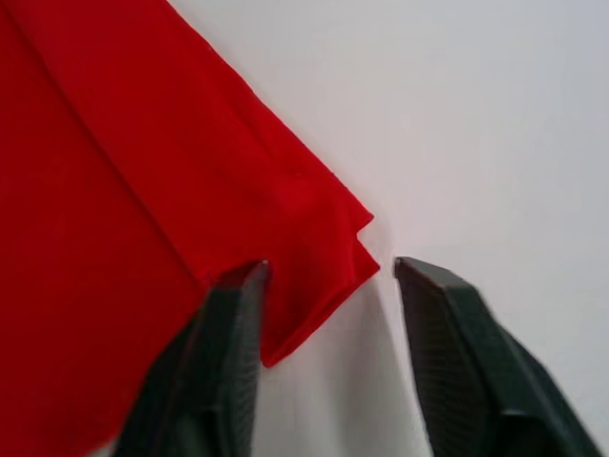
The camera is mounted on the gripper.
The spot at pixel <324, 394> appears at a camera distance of 3.7 in.
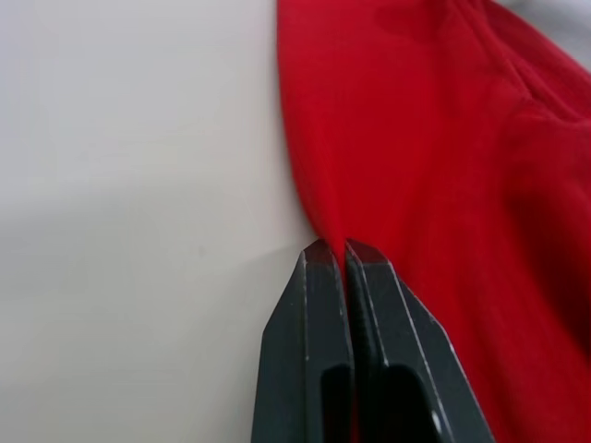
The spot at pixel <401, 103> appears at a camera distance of 5.6 in.
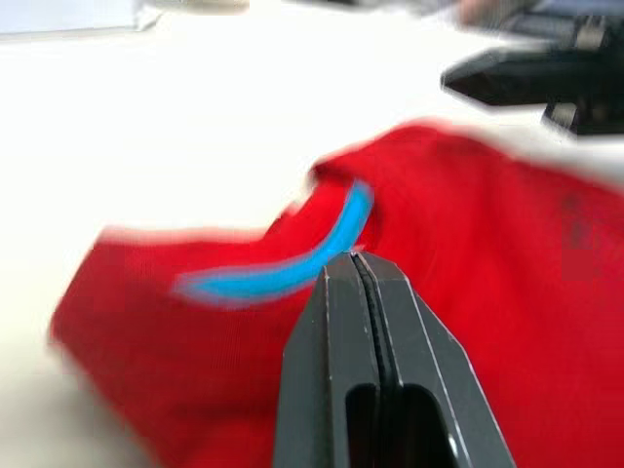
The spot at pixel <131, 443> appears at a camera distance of 3.3 in.
